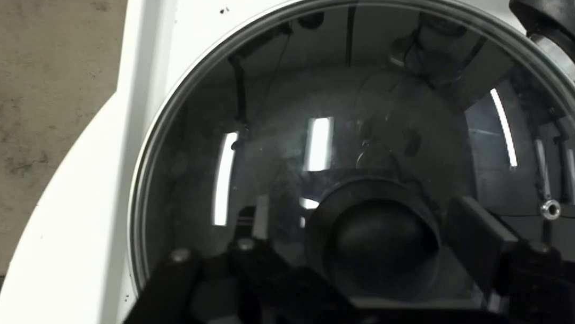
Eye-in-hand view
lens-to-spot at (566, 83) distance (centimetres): 18.8
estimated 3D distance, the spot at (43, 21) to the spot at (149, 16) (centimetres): 101.4
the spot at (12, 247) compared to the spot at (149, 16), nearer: spot at (149, 16)
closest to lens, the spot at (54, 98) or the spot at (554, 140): spot at (554, 140)
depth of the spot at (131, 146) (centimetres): 32.9
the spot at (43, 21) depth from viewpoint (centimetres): 111.2
